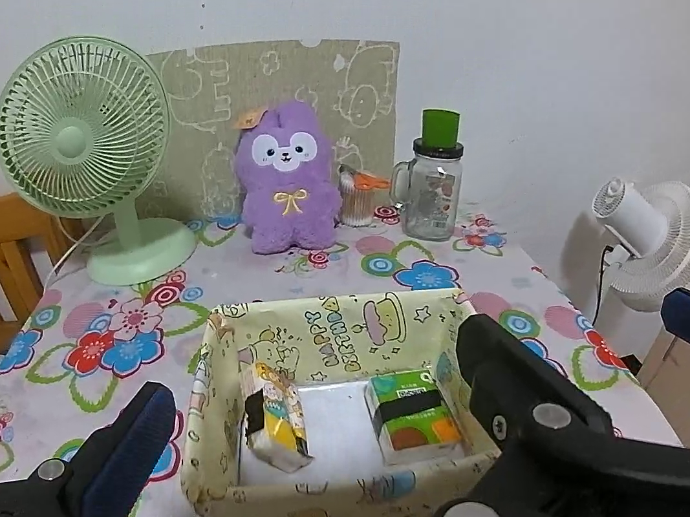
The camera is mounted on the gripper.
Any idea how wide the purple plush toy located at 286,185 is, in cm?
It's about 12.9 cm across.
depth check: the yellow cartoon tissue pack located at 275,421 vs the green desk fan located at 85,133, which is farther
That's the green desk fan.
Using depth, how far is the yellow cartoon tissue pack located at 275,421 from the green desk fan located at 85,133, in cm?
Looks like 33.1 cm.
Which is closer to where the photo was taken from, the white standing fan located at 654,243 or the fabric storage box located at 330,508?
It looks like the fabric storage box is nearer.
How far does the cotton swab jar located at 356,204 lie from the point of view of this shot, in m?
It's about 0.584 m away.
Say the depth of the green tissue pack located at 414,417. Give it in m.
0.272 m or so.
